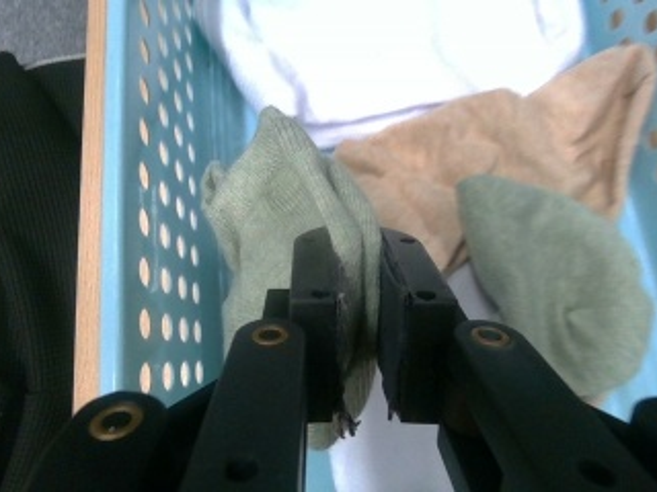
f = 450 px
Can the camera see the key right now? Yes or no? No.
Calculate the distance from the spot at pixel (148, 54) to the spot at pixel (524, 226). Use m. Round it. ~0.14 m.
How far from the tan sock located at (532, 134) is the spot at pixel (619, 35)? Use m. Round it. ~0.06 m.
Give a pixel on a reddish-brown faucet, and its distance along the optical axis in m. Not in frame.
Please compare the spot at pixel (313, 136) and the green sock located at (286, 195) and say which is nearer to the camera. The green sock located at (286, 195).
